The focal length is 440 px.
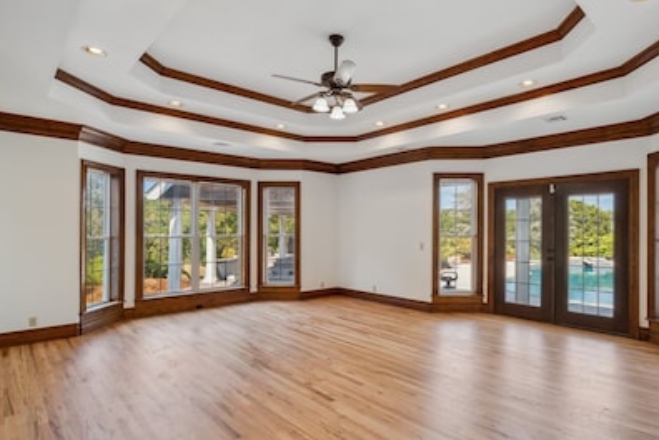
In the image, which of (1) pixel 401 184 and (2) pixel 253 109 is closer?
(2) pixel 253 109

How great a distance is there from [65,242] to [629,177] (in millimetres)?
6978

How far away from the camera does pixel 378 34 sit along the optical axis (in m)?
4.09

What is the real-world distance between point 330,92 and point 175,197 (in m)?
4.20

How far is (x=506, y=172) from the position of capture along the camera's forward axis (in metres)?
6.48

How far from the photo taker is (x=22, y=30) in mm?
3231

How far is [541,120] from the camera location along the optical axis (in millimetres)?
4978

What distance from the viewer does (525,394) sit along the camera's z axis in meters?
3.39

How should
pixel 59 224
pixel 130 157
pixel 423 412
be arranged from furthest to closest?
pixel 130 157 > pixel 59 224 > pixel 423 412

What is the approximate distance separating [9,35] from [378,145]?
4.74m

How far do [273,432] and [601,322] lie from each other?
4574 mm

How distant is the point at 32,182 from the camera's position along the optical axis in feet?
18.0

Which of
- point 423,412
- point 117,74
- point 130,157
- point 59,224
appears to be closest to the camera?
point 423,412

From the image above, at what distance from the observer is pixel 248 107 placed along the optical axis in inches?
235

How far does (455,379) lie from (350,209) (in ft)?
16.8

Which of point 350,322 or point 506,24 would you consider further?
point 350,322

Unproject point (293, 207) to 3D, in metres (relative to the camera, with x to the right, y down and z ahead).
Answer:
(-0.62, -0.23, 8.41)

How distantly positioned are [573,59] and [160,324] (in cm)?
602

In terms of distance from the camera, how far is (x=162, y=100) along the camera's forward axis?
5.57 m

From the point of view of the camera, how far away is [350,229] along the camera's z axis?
28.3 feet

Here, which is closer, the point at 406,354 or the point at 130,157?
the point at 406,354

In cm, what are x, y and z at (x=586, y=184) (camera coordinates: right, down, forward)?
(347, -49, 550)

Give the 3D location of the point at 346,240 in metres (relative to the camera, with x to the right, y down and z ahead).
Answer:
(0.40, 0.42, 8.67)
